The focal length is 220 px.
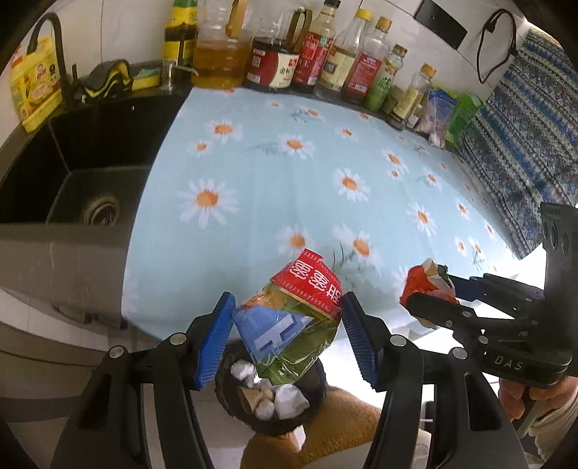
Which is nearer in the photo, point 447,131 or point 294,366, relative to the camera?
point 294,366

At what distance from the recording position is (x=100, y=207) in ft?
1.205

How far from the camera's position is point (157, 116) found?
0.340m

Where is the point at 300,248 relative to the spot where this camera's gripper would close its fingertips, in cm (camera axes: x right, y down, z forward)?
(1.1, -2.7, 8.8)

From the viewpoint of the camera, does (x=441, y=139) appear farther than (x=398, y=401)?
Yes

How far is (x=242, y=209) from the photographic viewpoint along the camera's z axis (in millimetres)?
222

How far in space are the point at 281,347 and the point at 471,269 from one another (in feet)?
1.209

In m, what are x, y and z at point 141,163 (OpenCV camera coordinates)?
(-0.356, -0.186, 0.424)

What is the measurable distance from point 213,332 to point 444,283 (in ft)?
0.521

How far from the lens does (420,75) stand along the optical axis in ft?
1.106

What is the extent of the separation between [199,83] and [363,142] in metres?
0.340

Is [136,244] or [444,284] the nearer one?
[444,284]

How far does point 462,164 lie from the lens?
0.515 m

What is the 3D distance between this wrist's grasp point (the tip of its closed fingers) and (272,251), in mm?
84

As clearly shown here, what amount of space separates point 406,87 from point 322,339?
2.056ft

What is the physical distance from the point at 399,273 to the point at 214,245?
204 millimetres

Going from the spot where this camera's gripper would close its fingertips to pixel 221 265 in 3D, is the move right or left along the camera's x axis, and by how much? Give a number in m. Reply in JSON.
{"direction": "left", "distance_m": 0.060}

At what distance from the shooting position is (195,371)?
0.202ft

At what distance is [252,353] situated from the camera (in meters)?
0.096

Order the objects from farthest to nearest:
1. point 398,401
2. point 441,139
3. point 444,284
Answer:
1. point 441,139
2. point 444,284
3. point 398,401

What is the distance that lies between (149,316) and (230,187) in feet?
0.508

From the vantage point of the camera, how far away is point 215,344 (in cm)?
8.3

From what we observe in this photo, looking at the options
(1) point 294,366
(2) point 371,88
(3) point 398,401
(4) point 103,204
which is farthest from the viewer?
(2) point 371,88

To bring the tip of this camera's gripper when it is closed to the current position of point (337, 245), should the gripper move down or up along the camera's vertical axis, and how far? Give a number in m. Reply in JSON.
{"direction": "up", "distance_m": 0.030}

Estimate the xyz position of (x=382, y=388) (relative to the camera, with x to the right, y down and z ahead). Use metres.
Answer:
(0.033, 0.052, 0.061)

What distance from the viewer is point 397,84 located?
428mm

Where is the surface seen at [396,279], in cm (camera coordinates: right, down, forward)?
(12.1, 4.4, 23.2)
